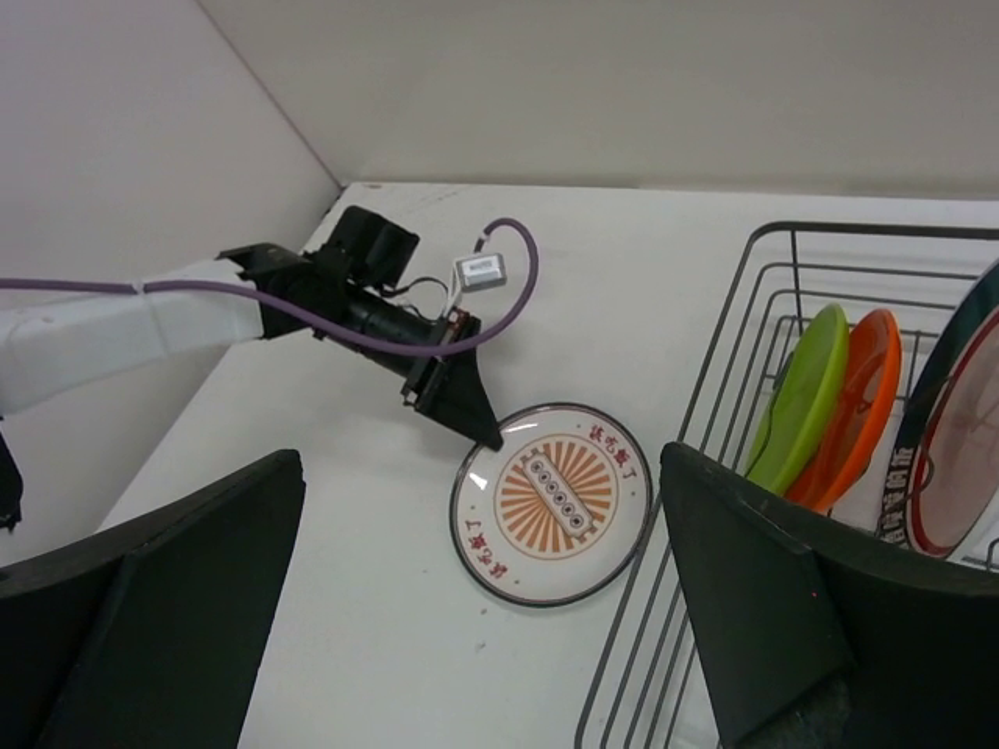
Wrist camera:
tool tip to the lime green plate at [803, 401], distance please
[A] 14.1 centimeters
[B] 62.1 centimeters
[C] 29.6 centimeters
[C]
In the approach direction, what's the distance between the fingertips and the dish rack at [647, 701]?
1.9 centimeters
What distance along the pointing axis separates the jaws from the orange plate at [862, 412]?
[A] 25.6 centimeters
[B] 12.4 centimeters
[B]
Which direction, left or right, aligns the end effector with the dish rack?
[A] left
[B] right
[B]
